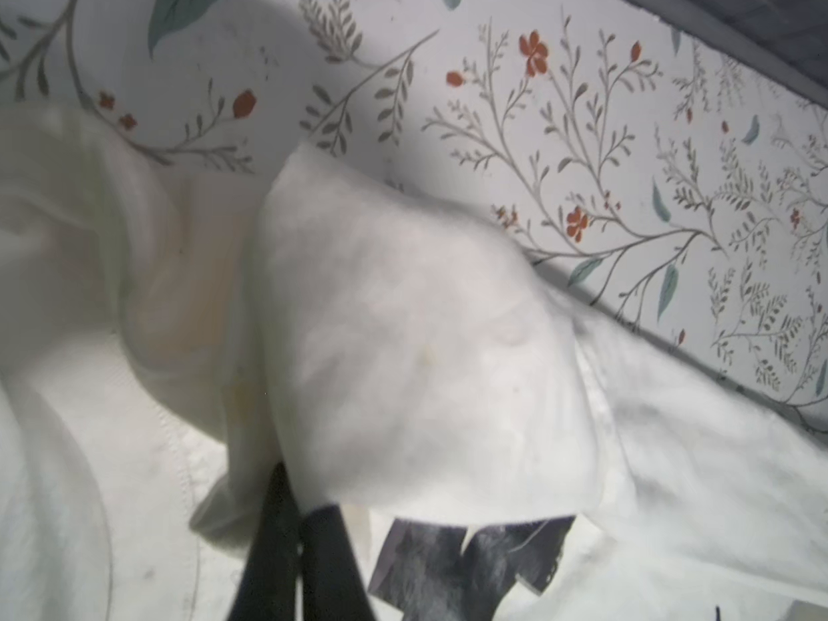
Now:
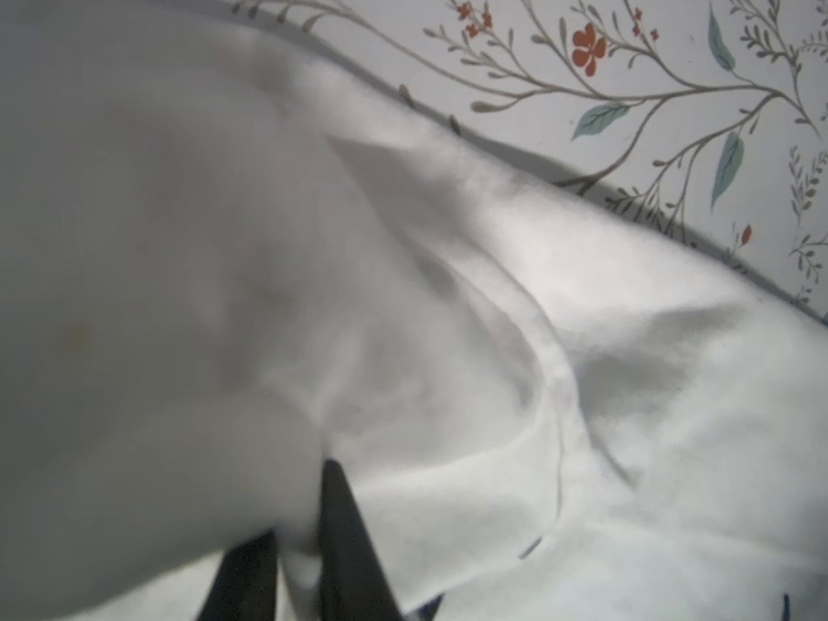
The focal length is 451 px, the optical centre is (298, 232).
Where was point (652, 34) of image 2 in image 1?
[616, 205]
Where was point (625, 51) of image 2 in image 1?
[599, 220]
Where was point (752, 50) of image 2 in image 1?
[681, 204]
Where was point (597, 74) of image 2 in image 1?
[582, 240]
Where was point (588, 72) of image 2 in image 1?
[577, 239]
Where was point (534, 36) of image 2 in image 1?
[543, 221]
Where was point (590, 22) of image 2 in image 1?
[577, 205]
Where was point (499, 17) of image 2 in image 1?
[521, 213]
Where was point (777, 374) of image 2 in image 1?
[706, 440]
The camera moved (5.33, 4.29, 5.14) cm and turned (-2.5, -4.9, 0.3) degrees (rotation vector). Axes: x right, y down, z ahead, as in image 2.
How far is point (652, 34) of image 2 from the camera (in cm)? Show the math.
In image 1: (616, 205)
Lens distortion: small, but non-square pixels can throw off triangulation
Depth ≈ 16.0 cm
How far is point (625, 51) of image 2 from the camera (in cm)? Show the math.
In image 1: (599, 220)
Lens distortion: small, but non-square pixels can throw off triangulation
Depth ≈ 15.5 cm
